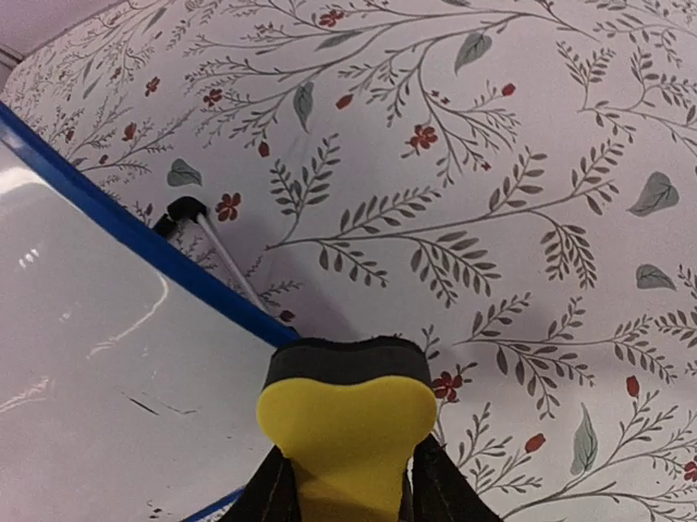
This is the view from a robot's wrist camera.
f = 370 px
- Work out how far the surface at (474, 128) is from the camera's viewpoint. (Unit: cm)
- Approximately 16.0 cm
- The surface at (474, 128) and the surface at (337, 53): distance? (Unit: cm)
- Approximately 9.1 cm
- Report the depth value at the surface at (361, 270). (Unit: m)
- Approximately 0.165 m
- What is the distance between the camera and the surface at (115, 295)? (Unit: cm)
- Approximately 8.2 cm
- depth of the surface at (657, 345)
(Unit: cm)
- Approximately 12.1 cm
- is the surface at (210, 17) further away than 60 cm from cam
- No
